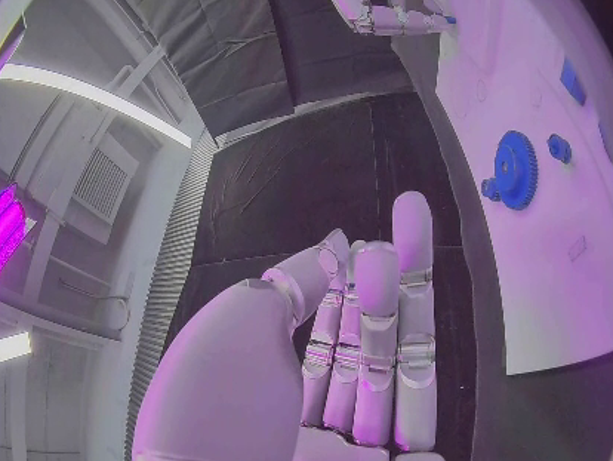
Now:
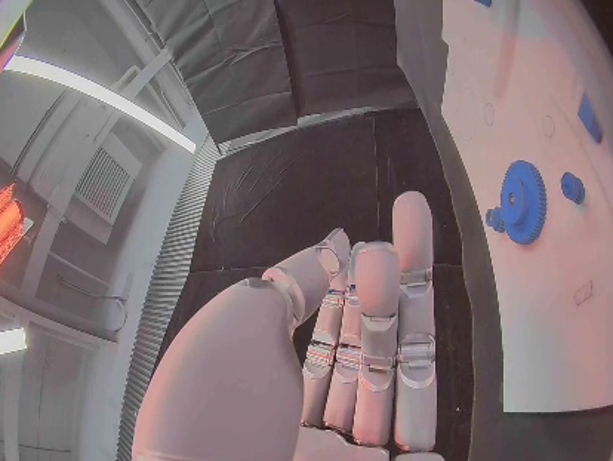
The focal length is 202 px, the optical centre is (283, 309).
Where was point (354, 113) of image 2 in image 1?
[351, 99]
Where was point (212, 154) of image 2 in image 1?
[209, 148]
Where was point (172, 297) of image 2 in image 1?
[174, 292]
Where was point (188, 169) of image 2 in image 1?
[186, 164]
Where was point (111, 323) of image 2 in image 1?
[115, 323]
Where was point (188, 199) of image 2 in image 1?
[187, 194]
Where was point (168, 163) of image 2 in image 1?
[165, 160]
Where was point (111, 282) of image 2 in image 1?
[113, 282]
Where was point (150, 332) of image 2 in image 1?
[153, 328]
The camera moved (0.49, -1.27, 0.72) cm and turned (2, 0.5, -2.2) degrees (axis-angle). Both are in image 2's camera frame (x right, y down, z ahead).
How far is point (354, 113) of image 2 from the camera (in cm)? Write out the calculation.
In image 1: (351, 99)
Lens distortion: too large to triangulate
Depth by eye ≈ 94.0 cm
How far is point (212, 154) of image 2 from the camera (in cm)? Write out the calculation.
In image 1: (209, 148)
Lens distortion: too large to triangulate
Depth by eye ≈ 176.4 cm
